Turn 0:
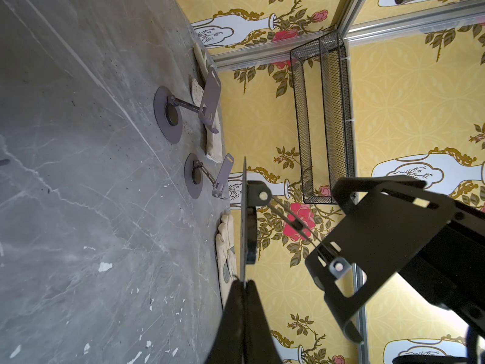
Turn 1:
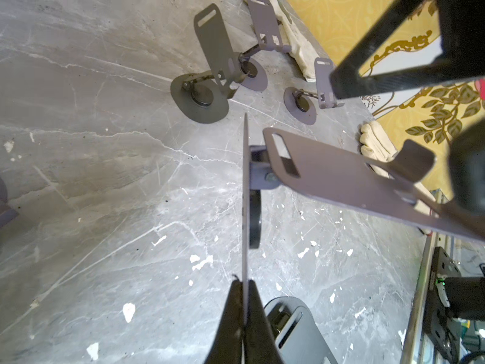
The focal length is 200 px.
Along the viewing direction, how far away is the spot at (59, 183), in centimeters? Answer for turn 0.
Its depth is about 15.8 cm.
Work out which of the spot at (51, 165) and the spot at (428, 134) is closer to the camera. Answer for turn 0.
Looks like the spot at (51, 165).
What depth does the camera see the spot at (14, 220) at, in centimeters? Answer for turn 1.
The spot at (14, 220) sits about 15.7 cm away.
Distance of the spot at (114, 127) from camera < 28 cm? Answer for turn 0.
Yes.
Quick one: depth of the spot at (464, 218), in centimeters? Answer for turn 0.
Somewhere near 12.7 cm.
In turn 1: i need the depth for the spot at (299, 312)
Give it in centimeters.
Approximately 22.4 cm.
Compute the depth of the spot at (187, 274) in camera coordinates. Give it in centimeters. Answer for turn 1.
20.2 cm or so.
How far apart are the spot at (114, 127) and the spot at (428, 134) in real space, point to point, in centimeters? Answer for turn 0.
About 82.3 cm.
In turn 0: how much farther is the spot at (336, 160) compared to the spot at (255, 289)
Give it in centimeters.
Around 52.4 cm deeper.
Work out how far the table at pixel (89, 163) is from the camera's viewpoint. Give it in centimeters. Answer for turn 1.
The camera is 19.5 cm from the table at pixel (89, 163).
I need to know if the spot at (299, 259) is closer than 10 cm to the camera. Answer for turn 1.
No.
